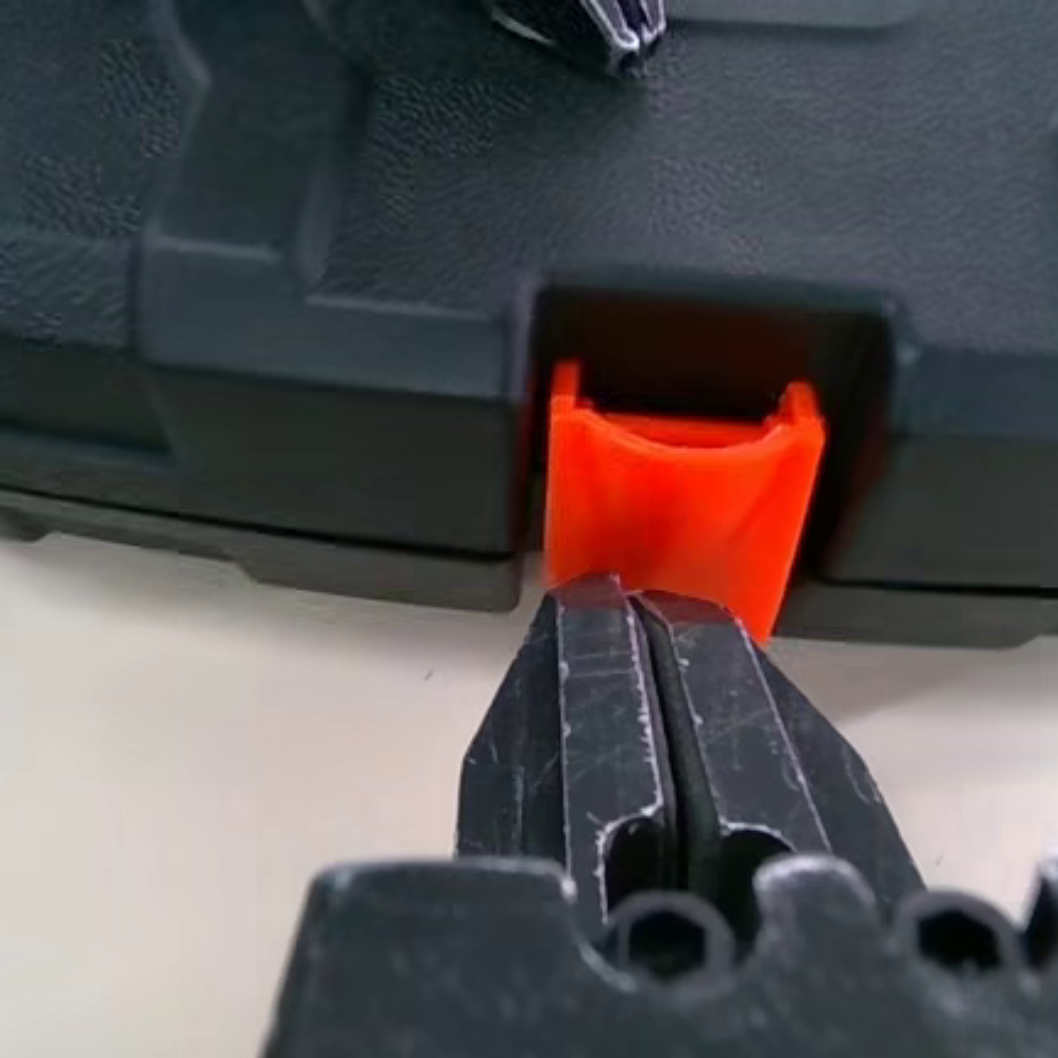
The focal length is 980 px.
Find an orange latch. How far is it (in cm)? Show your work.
Position in the image: (677, 503)
Endpoints: (550, 492), (807, 514)
Apparent span = √((807 − 550)² + (514 − 492)²) = 258 px
Actual span ≈ 2.5 cm
Distance from the camera = focal length × actual span ÷ apparent span = 980 × 2.5 ÷ 258 = 9.5 cm
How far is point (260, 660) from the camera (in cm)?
13.8
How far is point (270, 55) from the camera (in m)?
0.100
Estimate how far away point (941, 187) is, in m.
0.095
